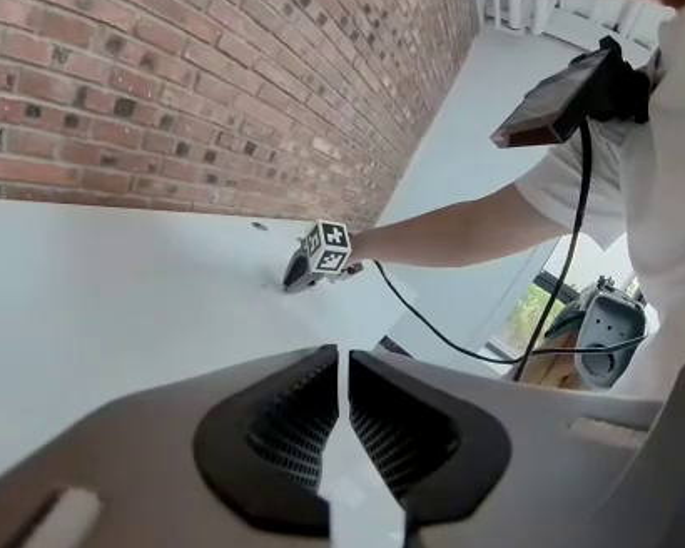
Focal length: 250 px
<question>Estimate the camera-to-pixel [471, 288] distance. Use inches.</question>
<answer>Pixel [471, 288] sits about 66 in away.</answer>
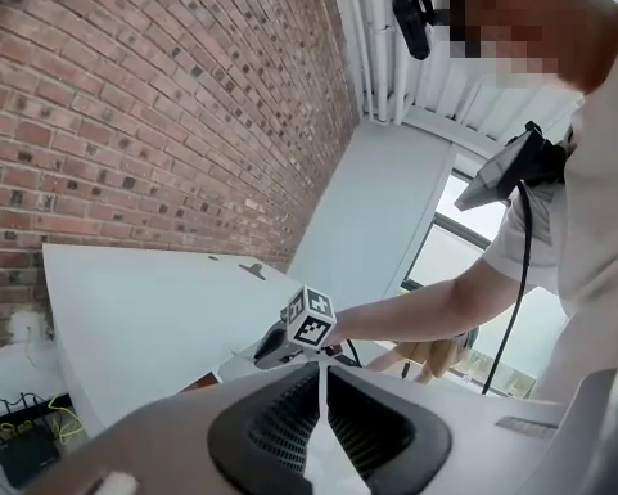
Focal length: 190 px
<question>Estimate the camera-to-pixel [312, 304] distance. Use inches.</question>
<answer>Pixel [312, 304] sits about 13 in away.</answer>
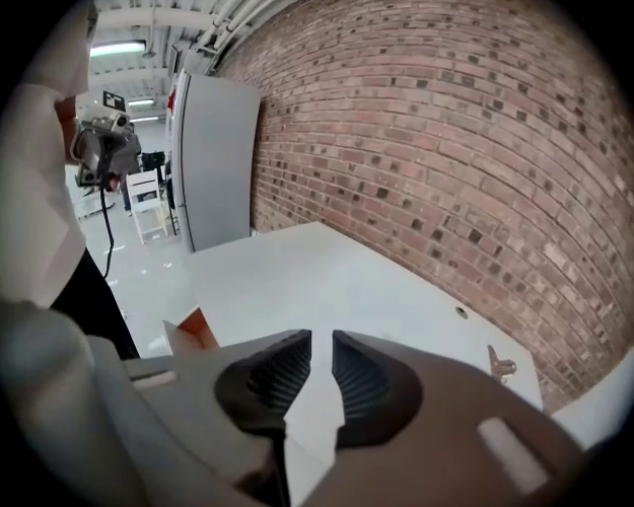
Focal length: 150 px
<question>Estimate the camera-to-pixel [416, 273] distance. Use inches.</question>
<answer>Pixel [416, 273] sits about 22 in away.</answer>
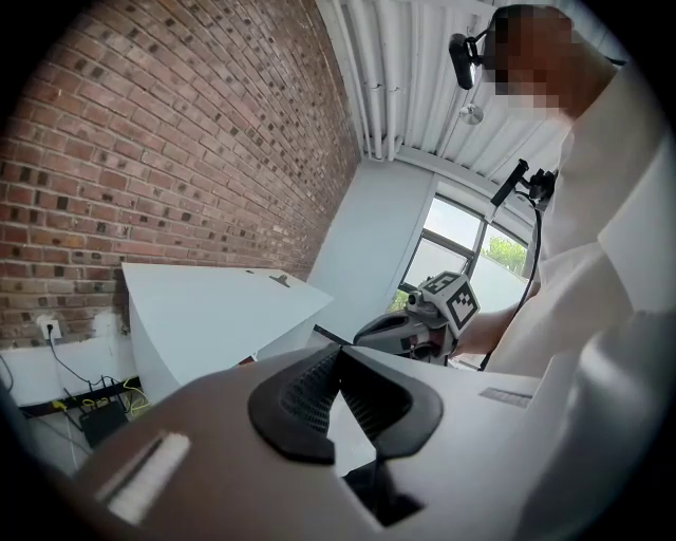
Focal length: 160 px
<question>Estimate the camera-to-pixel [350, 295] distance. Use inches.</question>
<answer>Pixel [350, 295] sits about 83 in away.</answer>
